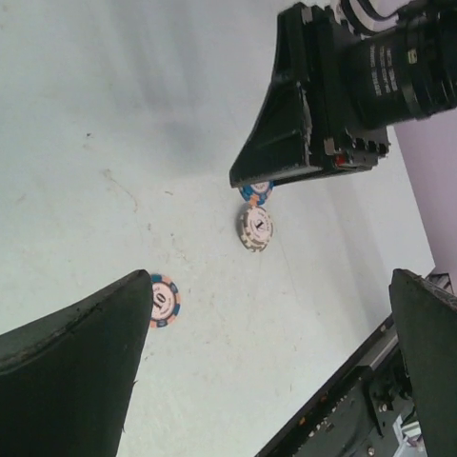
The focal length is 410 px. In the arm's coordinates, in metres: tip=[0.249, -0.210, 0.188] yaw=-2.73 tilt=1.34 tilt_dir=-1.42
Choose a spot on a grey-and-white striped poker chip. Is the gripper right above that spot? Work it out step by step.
Grey-and-white striped poker chip: pixel (256, 228)
Where the gripper would land: (63, 321)
Gap right in the image ≈ 0.166 m
Gap up in the image ≈ 0.104 m
Image right, in the arm's axes = (cos(yaw), sin(yaw)) = (cos(-2.73), sin(-2.73)) = (-0.916, -0.400)
Image up, in the arm's axes = (-sin(yaw), cos(yaw)) = (0.400, -0.916)
Move = gap right × image right + gap up × image up = 0.166 × (-0.916, -0.400) + 0.104 × (0.400, -0.916) = (-0.110, -0.162) m
New position = tip + move = (0.249, -0.210) + (-0.110, -0.162) = (0.139, -0.372) m
Length of the move = √((-0.110)² + (-0.162)²) = 0.196 m
Lined up (within 0.02 m)? 0.196 ≥ 0.02, so no
